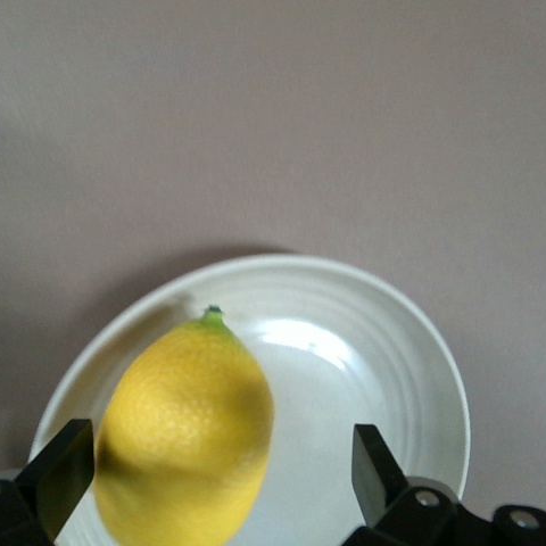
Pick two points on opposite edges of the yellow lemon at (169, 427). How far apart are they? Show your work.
Actual size ≈ 5.9 cm
Edges: (99, 427), (272, 427)
Apparent size = 272 - 99 = 173 px
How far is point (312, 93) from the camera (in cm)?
19.4
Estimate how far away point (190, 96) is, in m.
0.182
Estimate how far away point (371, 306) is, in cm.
19.2
